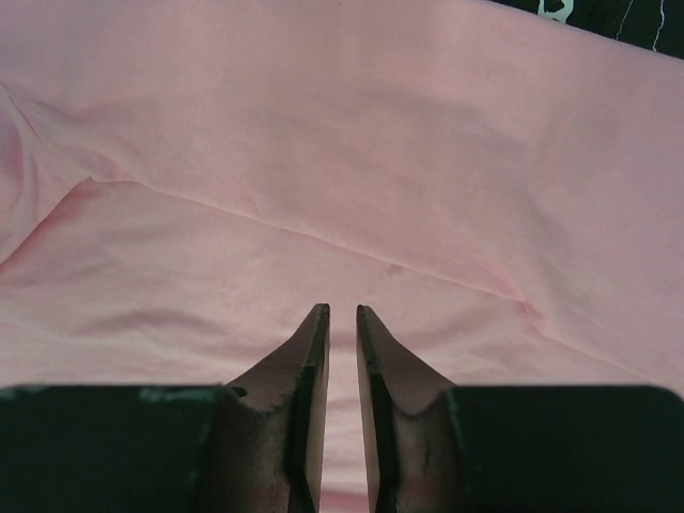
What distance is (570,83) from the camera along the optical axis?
0.623 ft

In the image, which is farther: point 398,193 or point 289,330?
point 289,330

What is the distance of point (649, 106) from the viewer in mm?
190

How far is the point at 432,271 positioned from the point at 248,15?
0.155 metres

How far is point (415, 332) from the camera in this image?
0.240 metres

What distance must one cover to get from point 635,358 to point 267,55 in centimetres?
25.5

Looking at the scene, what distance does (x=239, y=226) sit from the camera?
228 mm

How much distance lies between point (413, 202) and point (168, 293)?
150mm

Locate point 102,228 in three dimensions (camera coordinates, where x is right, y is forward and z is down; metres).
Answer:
(-0.138, 0.235, -0.019)

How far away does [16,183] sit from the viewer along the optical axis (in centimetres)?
23.0

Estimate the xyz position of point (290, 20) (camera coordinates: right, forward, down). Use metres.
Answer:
(-0.026, 0.192, -0.111)

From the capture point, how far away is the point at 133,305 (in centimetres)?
24.9

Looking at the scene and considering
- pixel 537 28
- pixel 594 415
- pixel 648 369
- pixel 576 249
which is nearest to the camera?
pixel 594 415

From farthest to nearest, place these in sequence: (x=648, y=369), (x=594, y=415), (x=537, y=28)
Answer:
(x=648, y=369) → (x=537, y=28) → (x=594, y=415)

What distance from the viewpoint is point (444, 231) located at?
0.719 ft

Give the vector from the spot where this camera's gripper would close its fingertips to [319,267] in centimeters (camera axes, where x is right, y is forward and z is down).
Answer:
(-1.3, 8.3, -1.6)

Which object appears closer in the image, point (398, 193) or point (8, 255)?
point (398, 193)

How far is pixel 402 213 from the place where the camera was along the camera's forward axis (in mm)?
218

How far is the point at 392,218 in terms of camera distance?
0.720 feet

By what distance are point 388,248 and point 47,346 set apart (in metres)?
0.226

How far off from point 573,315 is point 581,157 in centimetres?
8.6

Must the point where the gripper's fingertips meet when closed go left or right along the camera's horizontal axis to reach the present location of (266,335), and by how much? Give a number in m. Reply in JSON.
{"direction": "left", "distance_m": 0.046}

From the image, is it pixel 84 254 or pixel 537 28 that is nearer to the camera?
pixel 537 28

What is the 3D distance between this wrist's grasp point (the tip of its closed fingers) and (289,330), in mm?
104

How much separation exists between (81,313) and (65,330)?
0.018m

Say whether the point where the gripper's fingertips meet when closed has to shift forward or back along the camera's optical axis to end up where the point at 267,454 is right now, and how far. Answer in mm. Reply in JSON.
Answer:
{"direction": "back", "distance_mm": 98}

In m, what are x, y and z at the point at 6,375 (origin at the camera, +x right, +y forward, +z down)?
(-0.225, 0.274, 0.076)
